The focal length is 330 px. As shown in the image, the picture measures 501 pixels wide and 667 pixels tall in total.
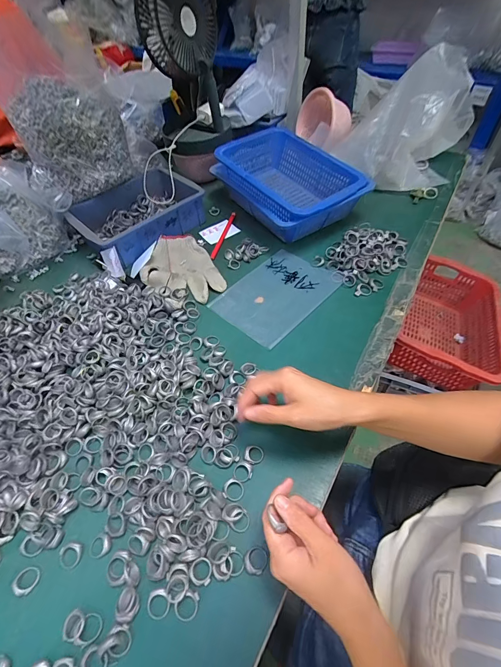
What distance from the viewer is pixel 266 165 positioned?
763 millimetres

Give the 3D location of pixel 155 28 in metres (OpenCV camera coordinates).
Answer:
(-0.178, -0.573, 0.611)

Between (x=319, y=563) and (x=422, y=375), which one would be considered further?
(x=422, y=375)

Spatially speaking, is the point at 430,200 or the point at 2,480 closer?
the point at 2,480

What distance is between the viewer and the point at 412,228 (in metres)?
0.655

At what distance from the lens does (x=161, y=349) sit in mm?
503

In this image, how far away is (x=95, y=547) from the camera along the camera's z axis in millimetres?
344

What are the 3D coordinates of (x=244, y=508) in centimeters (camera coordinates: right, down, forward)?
(-0.6, 19.3, 35.9)

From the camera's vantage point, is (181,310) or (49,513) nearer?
(49,513)

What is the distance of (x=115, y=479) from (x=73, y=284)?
40.2 cm

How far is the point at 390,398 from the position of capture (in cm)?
34.5

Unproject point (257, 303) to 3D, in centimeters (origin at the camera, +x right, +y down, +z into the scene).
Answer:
(1.1, -5.2, 56.0)

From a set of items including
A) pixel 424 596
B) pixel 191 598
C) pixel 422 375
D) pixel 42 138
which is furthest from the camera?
pixel 422 375

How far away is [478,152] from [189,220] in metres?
1.794

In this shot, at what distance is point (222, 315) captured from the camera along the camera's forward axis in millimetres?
549

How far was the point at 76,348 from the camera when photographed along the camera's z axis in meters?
0.499

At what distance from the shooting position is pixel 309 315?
21.13 inches

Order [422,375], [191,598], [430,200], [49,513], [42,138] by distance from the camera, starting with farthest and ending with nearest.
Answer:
[422,375]
[430,200]
[42,138]
[49,513]
[191,598]

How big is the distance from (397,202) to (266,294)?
0.416 meters

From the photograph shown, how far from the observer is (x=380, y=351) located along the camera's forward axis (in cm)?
47.8

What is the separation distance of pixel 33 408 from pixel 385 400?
442mm

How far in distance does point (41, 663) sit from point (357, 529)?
379 mm

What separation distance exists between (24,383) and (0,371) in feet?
0.191
